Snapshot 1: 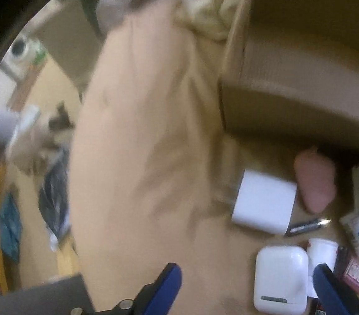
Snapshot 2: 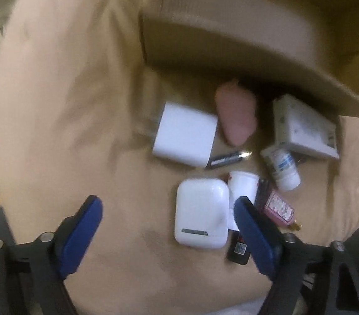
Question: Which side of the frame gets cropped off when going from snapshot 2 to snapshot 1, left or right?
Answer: right

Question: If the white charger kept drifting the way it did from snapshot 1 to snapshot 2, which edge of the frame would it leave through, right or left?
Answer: left

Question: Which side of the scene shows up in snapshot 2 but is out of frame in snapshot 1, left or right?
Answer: right

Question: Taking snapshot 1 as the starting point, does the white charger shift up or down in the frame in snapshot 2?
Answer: up

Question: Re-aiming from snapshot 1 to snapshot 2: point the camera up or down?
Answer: down

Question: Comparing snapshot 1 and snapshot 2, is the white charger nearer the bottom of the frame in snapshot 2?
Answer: no

